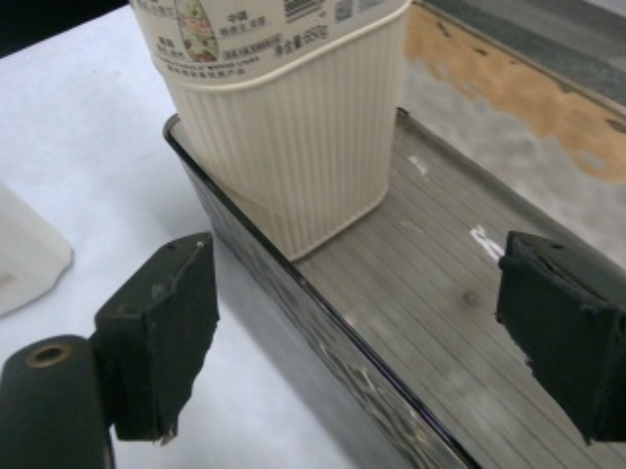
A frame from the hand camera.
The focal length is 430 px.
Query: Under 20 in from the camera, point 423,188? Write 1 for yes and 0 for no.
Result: 1
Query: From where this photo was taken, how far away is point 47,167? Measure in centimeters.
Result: about 28.3 cm
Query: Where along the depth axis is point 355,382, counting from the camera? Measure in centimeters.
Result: about 16.2 cm
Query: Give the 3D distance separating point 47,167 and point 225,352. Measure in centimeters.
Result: about 18.4 cm
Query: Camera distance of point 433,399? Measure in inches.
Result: about 7.4 in
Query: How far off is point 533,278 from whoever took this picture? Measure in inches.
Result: about 3.4 in
